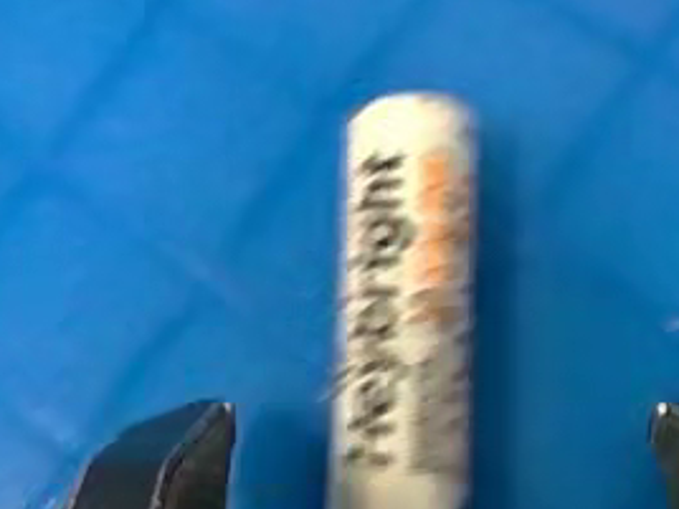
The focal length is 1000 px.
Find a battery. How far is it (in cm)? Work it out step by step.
Location: (404, 330)
Opposite edges: (339, 326), (473, 333)
Apparent size = sqrt((473 - 339)^2 + (333 - 326)^2) = 134 px
True size ≈ 1.5 cm
Distance from the camera = focal length * true size / apparent size = 1000 * 1.5 / 134 = 11.2 cm
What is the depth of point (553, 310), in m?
0.118
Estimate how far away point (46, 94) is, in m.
0.136
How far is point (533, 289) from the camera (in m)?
0.119
